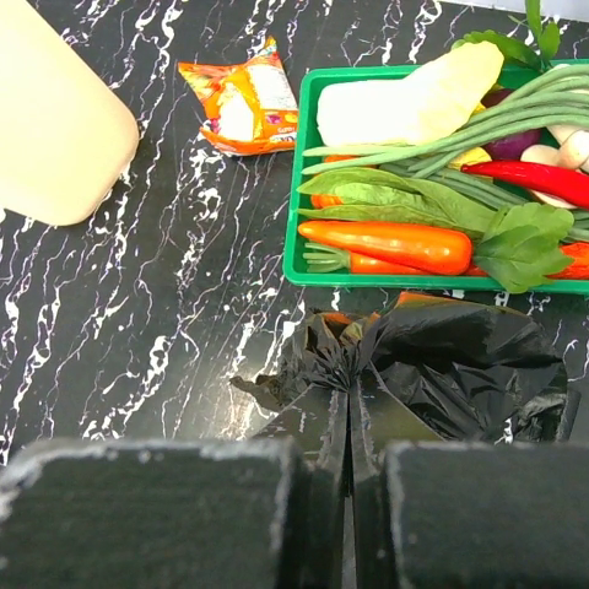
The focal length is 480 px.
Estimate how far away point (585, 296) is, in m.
0.50
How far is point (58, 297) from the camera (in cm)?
60.2
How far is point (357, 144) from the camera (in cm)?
51.7
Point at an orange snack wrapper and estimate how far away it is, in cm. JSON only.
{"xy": [248, 101], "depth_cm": 55.8}
